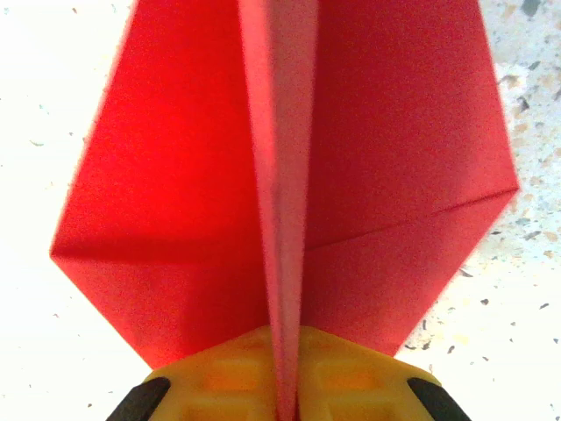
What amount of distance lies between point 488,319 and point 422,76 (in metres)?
0.06

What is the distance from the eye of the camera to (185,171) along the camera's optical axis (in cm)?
7.9

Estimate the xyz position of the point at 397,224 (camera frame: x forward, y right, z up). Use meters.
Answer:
(0.079, 0.027, -0.003)

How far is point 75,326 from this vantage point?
102mm

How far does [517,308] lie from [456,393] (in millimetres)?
30

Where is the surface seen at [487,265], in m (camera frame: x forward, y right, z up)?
(0.083, 0.050, -0.012)

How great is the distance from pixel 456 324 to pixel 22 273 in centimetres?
12.1

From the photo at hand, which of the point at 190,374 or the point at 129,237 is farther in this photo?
the point at 129,237

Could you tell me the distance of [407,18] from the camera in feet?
0.22

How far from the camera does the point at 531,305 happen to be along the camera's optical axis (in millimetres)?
85

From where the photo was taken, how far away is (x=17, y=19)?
77 millimetres

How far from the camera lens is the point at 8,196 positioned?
0.09m

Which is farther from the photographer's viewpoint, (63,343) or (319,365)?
(63,343)

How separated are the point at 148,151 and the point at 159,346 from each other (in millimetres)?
55

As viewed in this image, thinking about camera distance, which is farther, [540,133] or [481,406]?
[481,406]

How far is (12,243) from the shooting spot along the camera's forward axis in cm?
9.5

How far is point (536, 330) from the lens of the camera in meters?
0.09

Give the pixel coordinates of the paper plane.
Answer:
(176, 175)
